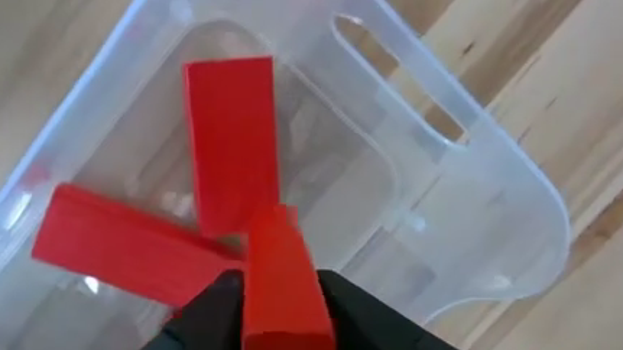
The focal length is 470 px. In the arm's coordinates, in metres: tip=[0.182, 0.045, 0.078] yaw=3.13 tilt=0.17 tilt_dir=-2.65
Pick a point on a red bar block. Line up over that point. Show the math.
Red bar block: pixel (289, 340)
Going straight down, the gripper lands at: (248, 223)
Gap right in the image: about -0.008 m, after correcting for the viewing angle (in raw pixels, the point is right of the landing spot)
Gap up in the image: about 0.011 m, after correcting for the viewing angle (in raw pixels, the point is below the landing spot)
Image right, in the arm's axes = (cos(yaw), sin(yaw)) = (cos(3.13), sin(3.13)) = (-1.000, 0.012)
Image up, in the arm's axes = (-sin(yaw), cos(yaw)) = (-0.012, -1.000)
Move = gap right * image right + gap up * image up = -0.008 * (-1.000, 0.012) + 0.011 * (-0.012, -1.000) = (0.008, -0.011) m
New position = tip + move = (0.182, 0.045) + (0.008, -0.011) = (0.190, 0.034) m
Distance to move = sqrt(0.008^2 + (-0.011)^2) = 0.014 m
Lined up already (within 0.02 m)? 0.014 < 0.02, so yes
